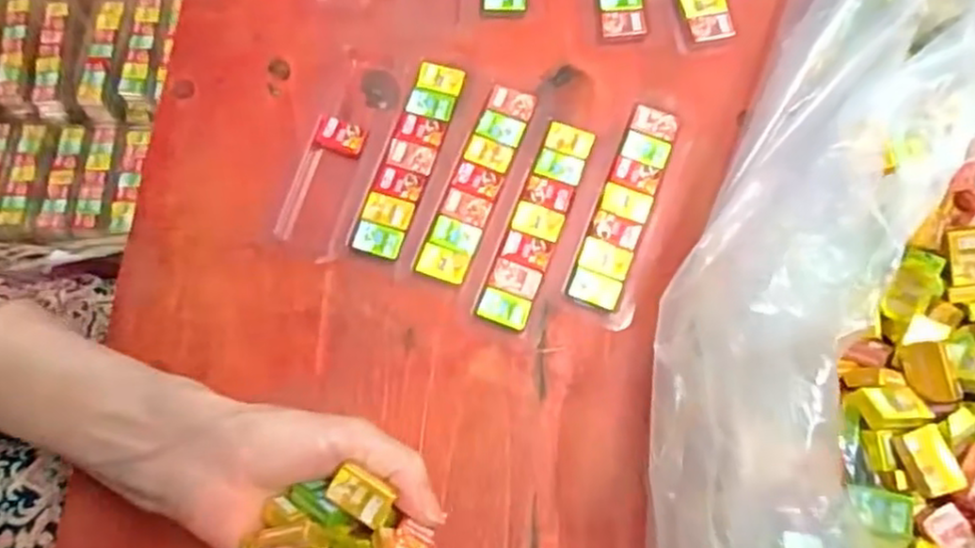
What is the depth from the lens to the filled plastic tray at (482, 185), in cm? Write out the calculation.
Opposite edges: (517, 89), (435, 278)
Actual size across the line of sight ≈ 11.2 cm
Apparent size = sqrt((517 - 435)^2 + (278 - 89)^2) = 206 px
Focal length ≈ 700 px
Distance from the camera = focal length * actual size / apparent size = 700 * 11.2 / 206 = 38.1 cm
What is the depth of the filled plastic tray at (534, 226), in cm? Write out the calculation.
Opposite edges: (574, 126), (498, 325)
Actual size across the line of sight ≈ 11.5 cm
Apparent size = sqrt((574 - 498)^2 + (325 - 126)^2) = 213 px
Distance from the camera = focal length * actual size / apparent size = 700 * 11.5 / 213 = 37.8 cm
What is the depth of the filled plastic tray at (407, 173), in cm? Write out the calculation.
Opposite edges: (445, 64), (369, 254)
Actual size across the line of sight ≈ 11.4 cm
Apparent size = sqrt((445 - 369)^2 + (254 - 64)^2) = 205 px
Distance from the camera = focal length * actual size / apparent size = 700 * 11.4 / 205 = 38.9 cm
